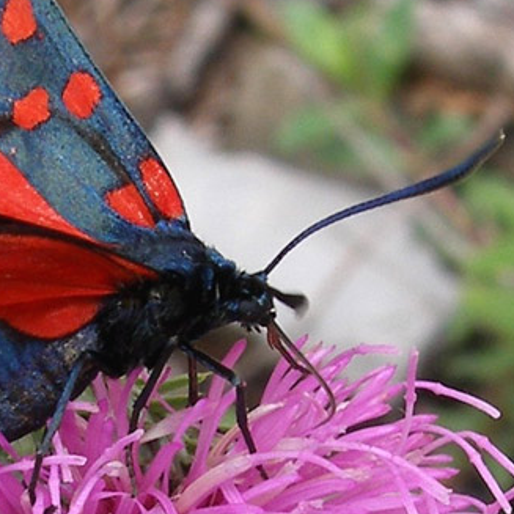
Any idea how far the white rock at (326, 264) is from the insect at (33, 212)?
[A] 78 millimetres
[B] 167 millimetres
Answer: A
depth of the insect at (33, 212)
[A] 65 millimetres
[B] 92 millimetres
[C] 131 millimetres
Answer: B
